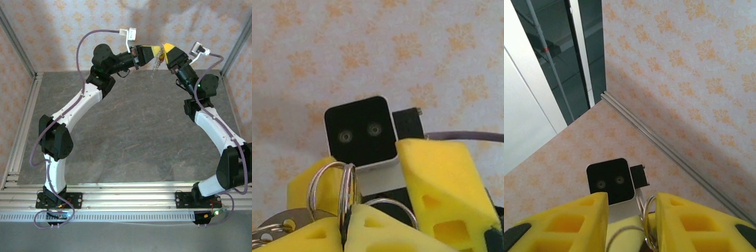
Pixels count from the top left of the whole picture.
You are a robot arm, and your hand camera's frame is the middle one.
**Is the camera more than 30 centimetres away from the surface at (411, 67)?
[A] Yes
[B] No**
A

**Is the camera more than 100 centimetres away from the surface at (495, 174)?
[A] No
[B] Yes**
A

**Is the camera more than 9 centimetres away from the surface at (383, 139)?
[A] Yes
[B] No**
A

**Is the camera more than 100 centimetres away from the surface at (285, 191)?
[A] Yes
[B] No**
B

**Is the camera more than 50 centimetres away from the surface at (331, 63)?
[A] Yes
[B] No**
A

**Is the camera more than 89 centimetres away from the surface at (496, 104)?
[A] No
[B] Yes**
A

